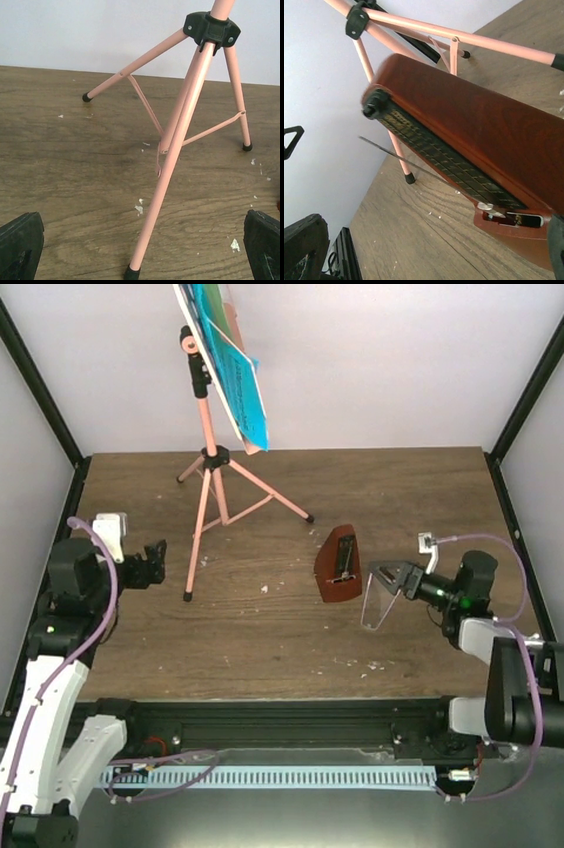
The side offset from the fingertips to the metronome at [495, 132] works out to 34 mm to the right.
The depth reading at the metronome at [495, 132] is 141 mm.
